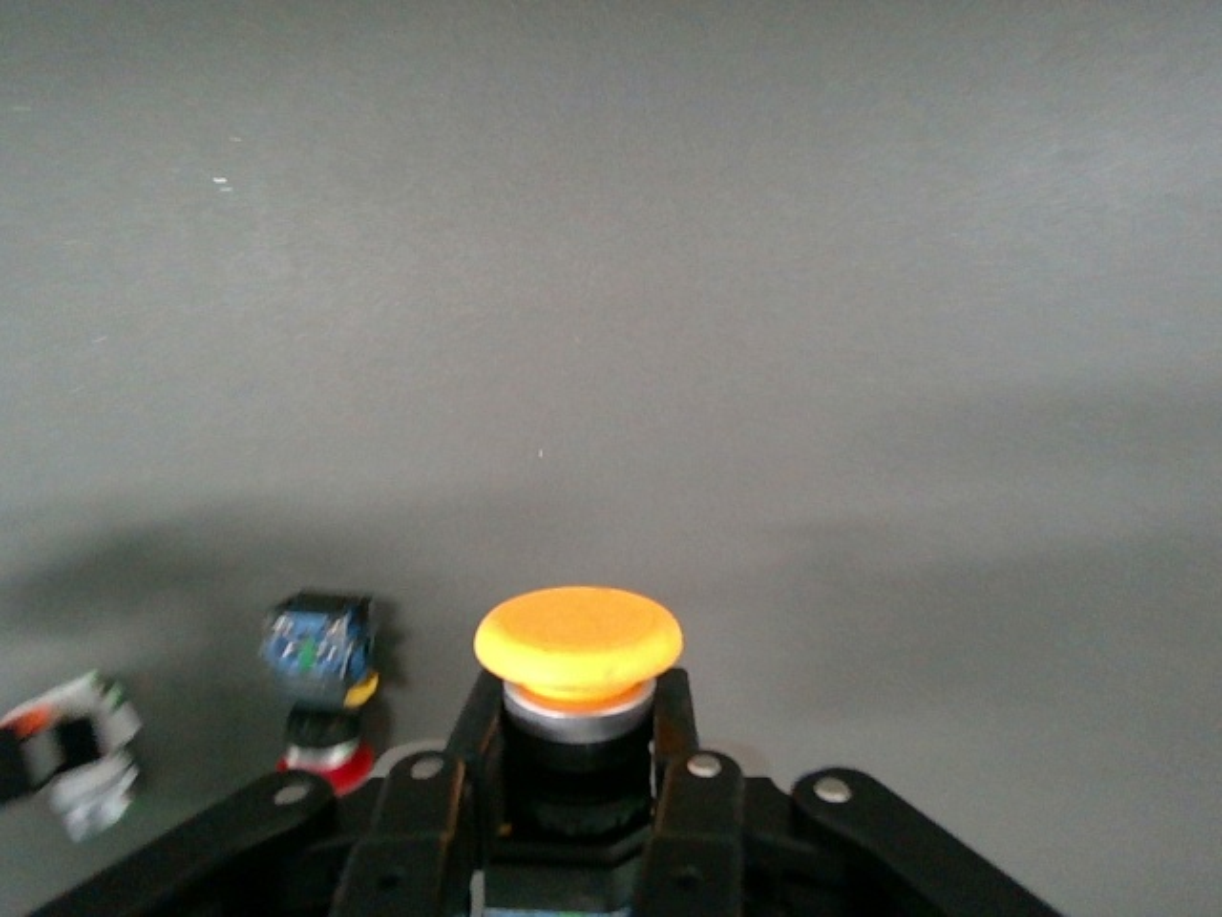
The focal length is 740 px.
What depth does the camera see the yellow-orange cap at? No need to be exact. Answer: 5 in
